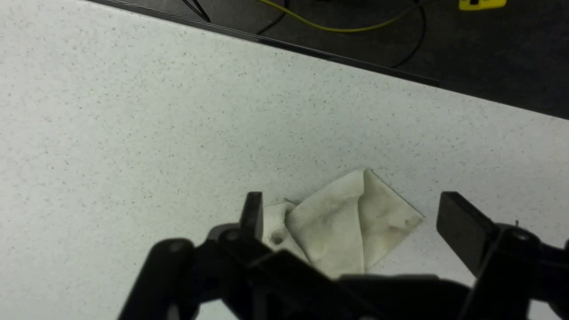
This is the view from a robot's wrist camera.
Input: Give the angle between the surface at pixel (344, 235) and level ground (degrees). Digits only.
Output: 6
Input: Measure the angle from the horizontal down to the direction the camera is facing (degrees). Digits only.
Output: 69
